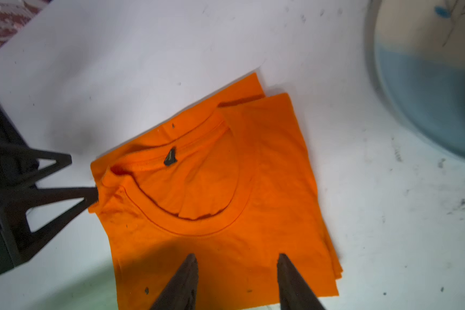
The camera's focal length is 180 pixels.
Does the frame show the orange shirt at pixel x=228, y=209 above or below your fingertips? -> above
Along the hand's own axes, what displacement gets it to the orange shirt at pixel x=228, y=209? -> left: 0.8 cm, then down: 4.5 cm, then forward: 9.1 cm
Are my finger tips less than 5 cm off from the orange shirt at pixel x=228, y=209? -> no
